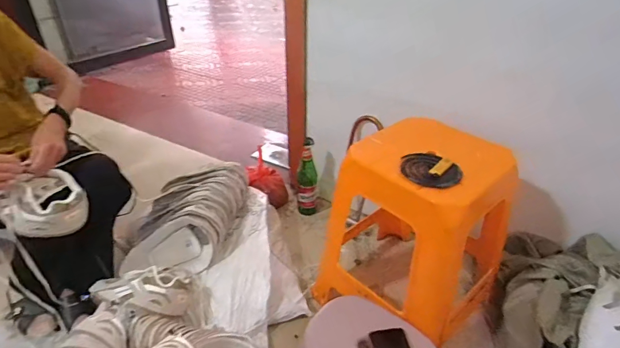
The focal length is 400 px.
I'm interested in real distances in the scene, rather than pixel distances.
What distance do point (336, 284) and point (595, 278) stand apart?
25.04 inches

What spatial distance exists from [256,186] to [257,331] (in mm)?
570

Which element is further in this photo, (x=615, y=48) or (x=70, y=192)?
(x=615, y=48)

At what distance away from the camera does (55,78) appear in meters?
1.069

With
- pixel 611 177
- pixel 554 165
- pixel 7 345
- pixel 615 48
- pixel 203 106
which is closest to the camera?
pixel 7 345

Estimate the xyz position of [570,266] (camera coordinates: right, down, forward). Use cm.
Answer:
(66.6, 23.8, 102.5)

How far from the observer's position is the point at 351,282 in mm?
990

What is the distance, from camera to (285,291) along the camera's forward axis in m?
1.116

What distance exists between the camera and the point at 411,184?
78.7cm

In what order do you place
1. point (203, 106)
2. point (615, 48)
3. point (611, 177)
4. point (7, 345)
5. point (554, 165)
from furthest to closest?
point (203, 106), point (554, 165), point (611, 177), point (615, 48), point (7, 345)

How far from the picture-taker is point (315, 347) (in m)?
0.847

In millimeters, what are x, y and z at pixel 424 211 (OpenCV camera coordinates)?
(219, 72, 765)

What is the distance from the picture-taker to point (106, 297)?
3.140 ft

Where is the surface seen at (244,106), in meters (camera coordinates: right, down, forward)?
(-0.390, -0.399, 2.357)

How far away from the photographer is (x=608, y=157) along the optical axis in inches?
56.71

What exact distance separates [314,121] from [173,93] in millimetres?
1496

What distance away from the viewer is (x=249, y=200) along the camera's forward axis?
52.59 inches

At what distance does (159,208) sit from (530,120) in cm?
153.1

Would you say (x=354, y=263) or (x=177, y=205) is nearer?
(x=177, y=205)

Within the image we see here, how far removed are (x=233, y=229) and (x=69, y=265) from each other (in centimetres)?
44.5

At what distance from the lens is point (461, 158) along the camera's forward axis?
92.6 cm

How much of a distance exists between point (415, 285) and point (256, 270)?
0.446 meters

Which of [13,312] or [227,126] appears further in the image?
[227,126]
